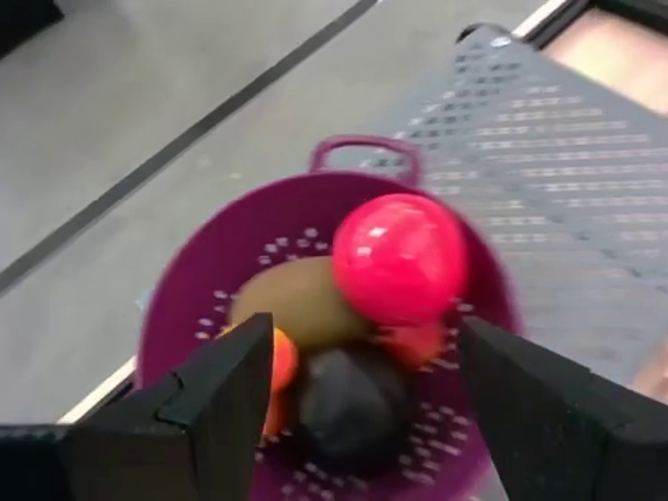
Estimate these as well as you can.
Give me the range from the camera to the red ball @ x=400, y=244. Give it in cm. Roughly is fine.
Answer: Its depth is about 17 cm.
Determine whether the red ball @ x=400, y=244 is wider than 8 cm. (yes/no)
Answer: No.
